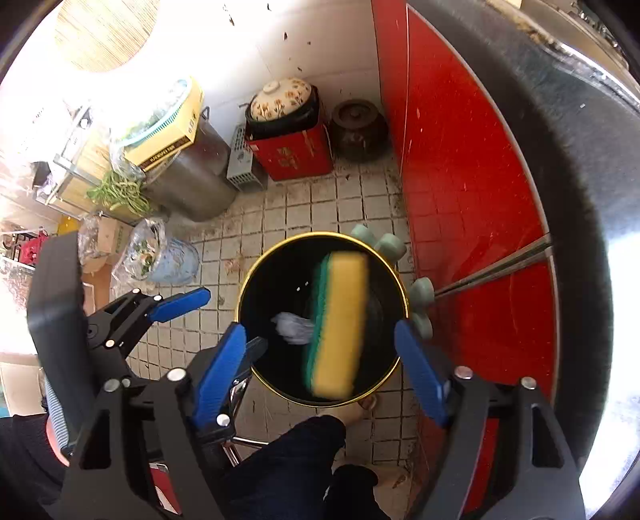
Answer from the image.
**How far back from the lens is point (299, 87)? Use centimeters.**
64.8 cm

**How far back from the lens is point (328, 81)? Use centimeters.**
73.5 cm

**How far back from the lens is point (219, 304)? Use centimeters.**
91.9 cm

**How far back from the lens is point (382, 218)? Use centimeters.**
85.0 cm

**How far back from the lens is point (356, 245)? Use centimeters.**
33.9 cm

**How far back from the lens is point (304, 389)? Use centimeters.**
34.1 cm

